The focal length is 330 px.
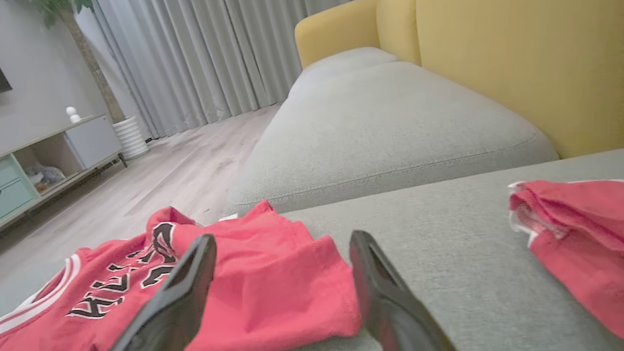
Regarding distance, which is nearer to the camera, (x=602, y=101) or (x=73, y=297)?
(x=73, y=297)

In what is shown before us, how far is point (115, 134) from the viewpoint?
107.92 inches

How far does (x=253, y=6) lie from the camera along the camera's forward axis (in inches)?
130.86

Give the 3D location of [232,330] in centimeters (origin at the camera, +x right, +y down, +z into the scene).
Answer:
(-5.5, 10.7, 21.4)

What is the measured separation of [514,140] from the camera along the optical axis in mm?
520

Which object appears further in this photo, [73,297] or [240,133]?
[240,133]

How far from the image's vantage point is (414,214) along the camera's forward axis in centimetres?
31.4

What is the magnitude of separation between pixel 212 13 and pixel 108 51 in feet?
3.953

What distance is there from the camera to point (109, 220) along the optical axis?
1.680m

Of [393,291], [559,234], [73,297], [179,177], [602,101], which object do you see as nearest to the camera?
[393,291]

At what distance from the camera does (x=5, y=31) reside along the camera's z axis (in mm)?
2330

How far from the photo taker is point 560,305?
18.5cm

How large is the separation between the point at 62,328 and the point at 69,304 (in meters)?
0.051

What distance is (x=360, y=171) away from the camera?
545 mm

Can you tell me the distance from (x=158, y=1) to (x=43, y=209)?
226.8 cm

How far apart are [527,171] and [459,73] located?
2.285 ft

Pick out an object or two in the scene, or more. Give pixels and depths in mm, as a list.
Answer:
- red cloth (619, 252): 153 mm
- jersey (264, 284): 217 mm

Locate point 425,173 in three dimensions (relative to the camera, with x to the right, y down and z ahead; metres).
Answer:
(0.169, -0.002, 0.519)
